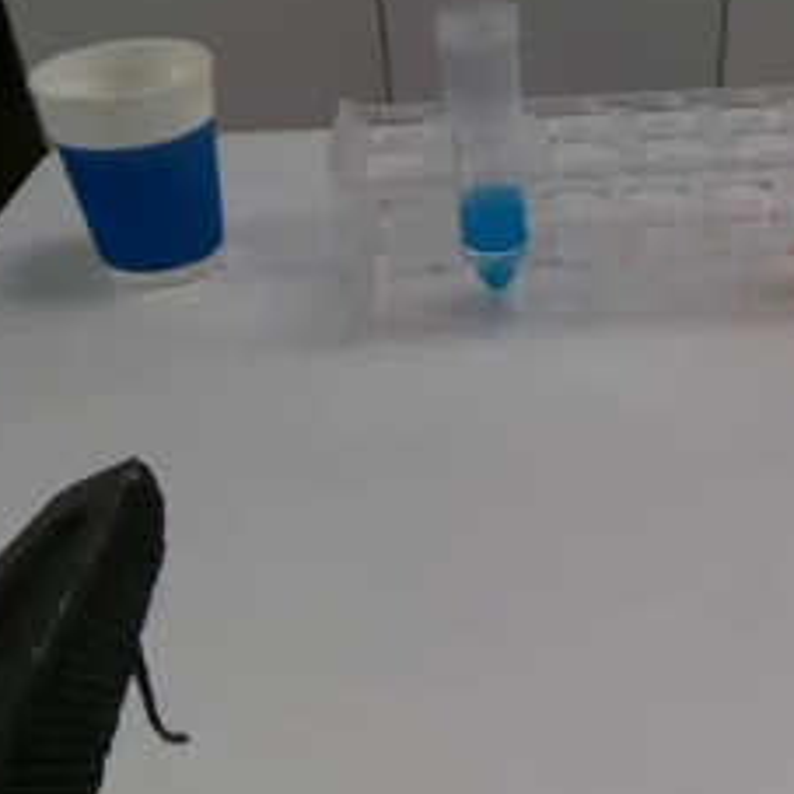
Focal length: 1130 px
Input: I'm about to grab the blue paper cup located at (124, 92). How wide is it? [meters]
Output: 0.063 meters.
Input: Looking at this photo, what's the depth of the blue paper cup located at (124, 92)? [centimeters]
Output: 45.5 centimeters.
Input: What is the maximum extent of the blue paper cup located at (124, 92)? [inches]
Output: 4.2 inches.
